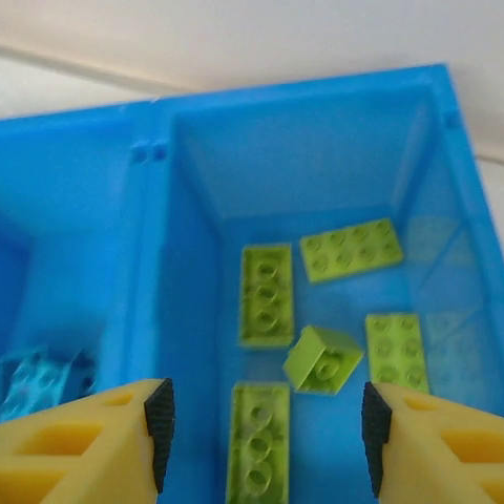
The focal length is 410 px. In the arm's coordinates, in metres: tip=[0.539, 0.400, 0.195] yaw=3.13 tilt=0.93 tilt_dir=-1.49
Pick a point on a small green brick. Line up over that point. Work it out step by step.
Small green brick: pixel (322, 359)
Spot straight below the gripper: (299, 435)
Error right in the picture ≈ 0.016 m
Error up in the picture ≈ 0.038 m
Picture right, in the arm's axes = (cos(yaw), sin(yaw)) = (cos(3.13), sin(3.13)) = (-1.000, 0.012)
Picture up, in the arm's axes = (-sin(yaw), cos(yaw)) = (-0.012, -1.000)
Move = error right · picture right + error up · picture up = 0.016 · (-1.000, 0.012) + 0.038 · (-0.012, -1.000) = (-0.016, -0.038) m
Target = tip + move = (0.539, 0.400) + (-0.016, -0.038) = (0.523, 0.362) m
Length of the move = √((-0.016)² + (-0.038)²) = 0.041 m
Lined up before moving (within 0.02 m)? 0.041 ≥ 0.02, so no
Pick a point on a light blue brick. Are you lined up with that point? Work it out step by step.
Light blue brick: pixel (38, 380)
Spot straight below the gripper: (299, 435)
Error right in the picture ≈ -0.145 m
Error up in the picture ≈ 0.025 m
Picture right, in the arm's axes = (cos(yaw), sin(yaw)) = (cos(3.13), sin(3.13)) = (-1.000, 0.012)
Picture up, in the arm's axes = (-sin(yaw), cos(yaw)) = (-0.012, -1.000)
Move = error right · picture right + error up · picture up = -0.145 · (-1.000, 0.012) + 0.025 · (-0.012, -1.000) = (0.145, -0.027) m
Target = tip + move = (0.539, 0.400) + (0.145, -0.027) = (0.684, 0.373) m
Length of the move = √(0.145² + (-0.027)²) = 0.147 m
Lined up (within 0.02 m)? 0.147 ≥ 0.02, so no
